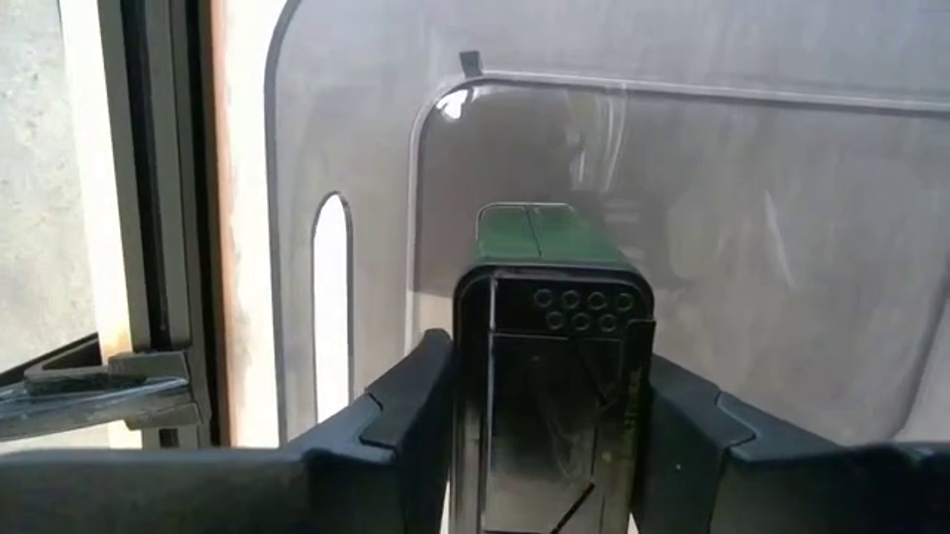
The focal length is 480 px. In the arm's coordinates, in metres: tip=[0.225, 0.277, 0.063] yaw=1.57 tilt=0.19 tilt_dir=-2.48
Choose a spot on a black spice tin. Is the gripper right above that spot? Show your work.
Black spice tin: at (558, 402)
Where the gripper would land: (523, 356)
Offset right in the image: about 0.007 m
Offset up in the image: about 0.003 m
Image right, in the arm's axes = (cos(yaw), sin(yaw)) = (cos(1.57), sin(1.57)) = (0.001, 1.000)
Image up, in the arm's axes = (-sin(yaw), cos(yaw)) = (-1.000, 0.001)
Move = offset right * image right + offset up * image up = 0.007 * (0.001, 1.000) + 0.003 * (-1.000, 0.001) = (-0.003, 0.007) m
New position = tip + move = (0.225, 0.277) + (-0.003, 0.007) = (0.222, 0.284) m
Length of the move = sqrt((-0.003)^2 + 0.007^2) = 0.008 m
Lined up (within 0.02 m)? 0.008 < 0.02, so yes
